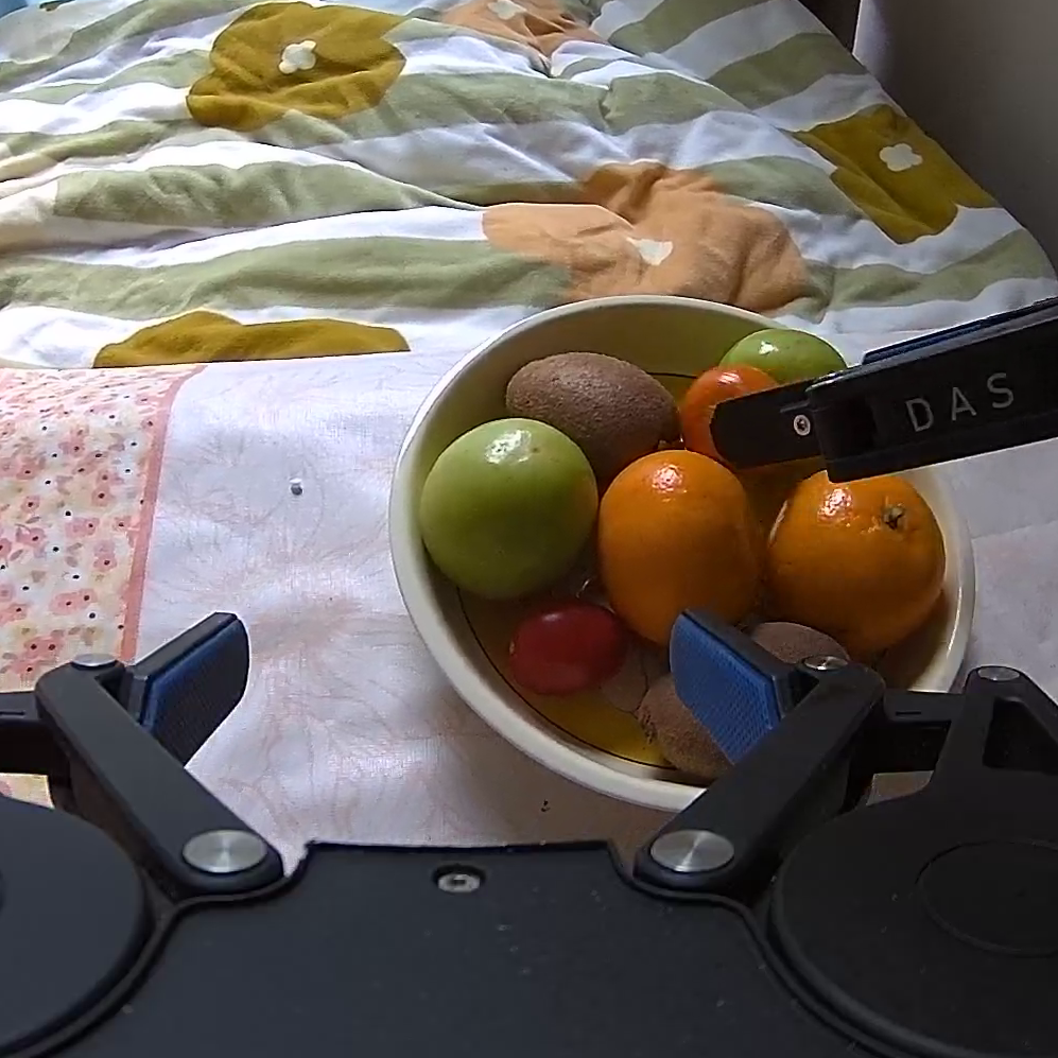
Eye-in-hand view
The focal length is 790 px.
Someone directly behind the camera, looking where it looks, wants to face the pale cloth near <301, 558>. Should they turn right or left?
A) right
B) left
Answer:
B
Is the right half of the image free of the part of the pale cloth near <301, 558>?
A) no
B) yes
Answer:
B
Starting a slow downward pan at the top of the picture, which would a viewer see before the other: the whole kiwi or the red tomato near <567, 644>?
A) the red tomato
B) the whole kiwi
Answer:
B
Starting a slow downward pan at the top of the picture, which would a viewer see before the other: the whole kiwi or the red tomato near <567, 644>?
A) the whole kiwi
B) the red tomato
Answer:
A
